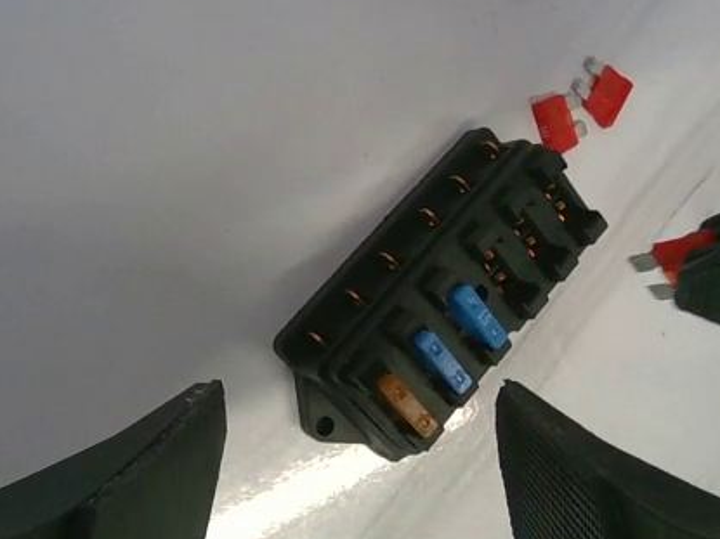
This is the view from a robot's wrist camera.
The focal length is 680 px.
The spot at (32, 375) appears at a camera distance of 0.16 meters.
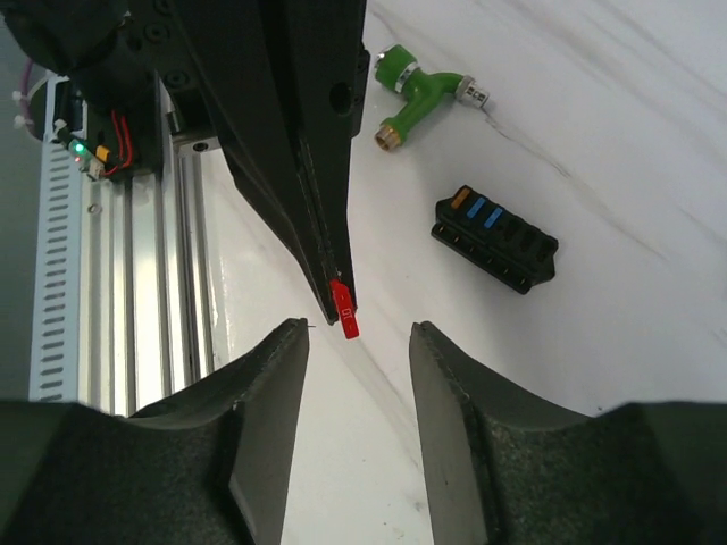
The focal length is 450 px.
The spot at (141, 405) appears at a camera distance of 0.35 meters.
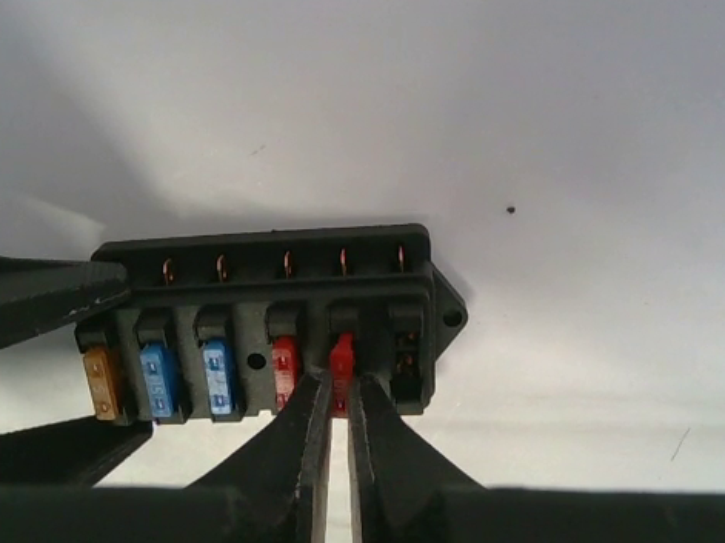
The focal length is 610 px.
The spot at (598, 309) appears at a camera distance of 0.18 meters.
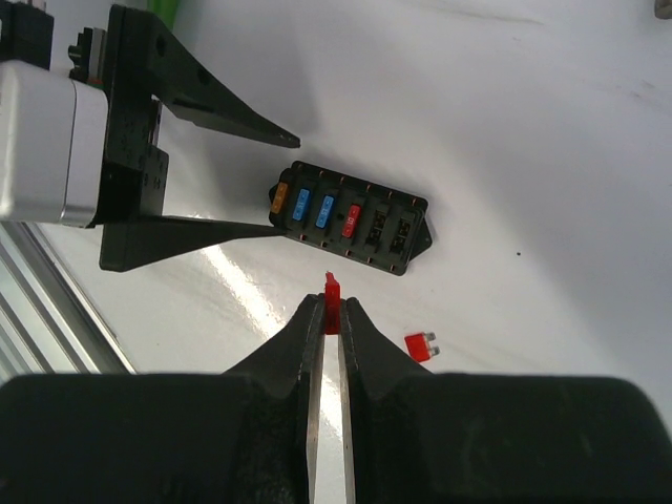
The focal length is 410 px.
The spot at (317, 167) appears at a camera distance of 0.27 meters.
